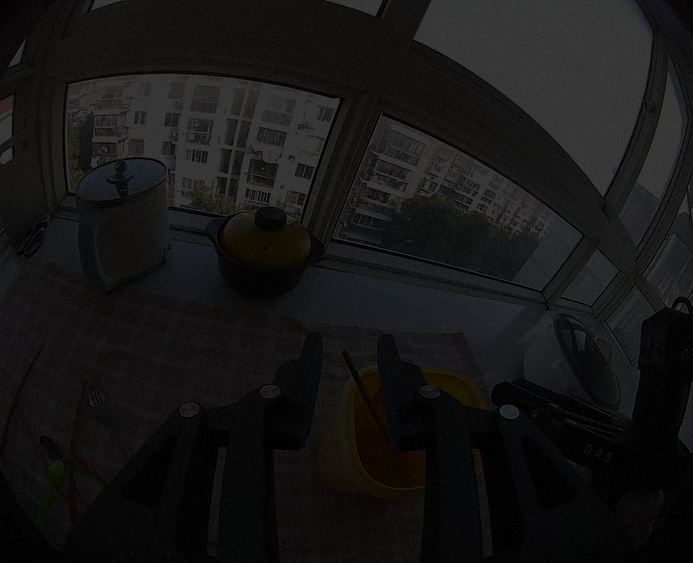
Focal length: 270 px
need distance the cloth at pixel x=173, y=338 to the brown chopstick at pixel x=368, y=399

about 0.273 m

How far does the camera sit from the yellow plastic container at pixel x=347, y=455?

about 0.154 m

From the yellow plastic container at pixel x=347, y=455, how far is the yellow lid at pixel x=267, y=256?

about 0.282 m

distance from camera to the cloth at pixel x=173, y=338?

about 0.299 m

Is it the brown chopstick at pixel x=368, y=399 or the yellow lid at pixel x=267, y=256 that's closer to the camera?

the brown chopstick

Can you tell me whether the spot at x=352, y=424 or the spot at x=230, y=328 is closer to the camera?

the spot at x=352, y=424

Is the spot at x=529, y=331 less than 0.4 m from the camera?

nope

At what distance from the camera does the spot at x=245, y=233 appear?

about 0.375 m

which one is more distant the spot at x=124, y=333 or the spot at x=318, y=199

the spot at x=318, y=199

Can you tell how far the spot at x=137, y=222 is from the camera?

about 0.288 m

